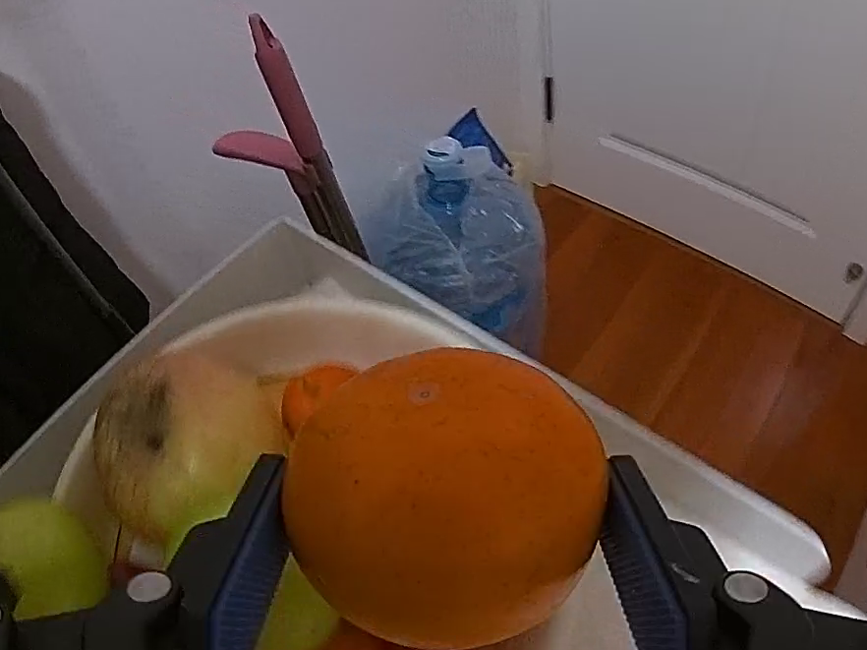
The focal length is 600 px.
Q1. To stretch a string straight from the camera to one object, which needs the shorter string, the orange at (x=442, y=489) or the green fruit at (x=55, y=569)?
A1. The orange

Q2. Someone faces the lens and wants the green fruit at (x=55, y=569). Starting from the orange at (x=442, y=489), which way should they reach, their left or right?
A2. Right

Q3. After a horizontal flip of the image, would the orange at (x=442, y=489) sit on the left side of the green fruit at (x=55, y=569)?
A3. Yes

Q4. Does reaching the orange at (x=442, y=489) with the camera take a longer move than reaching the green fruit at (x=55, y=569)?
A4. No

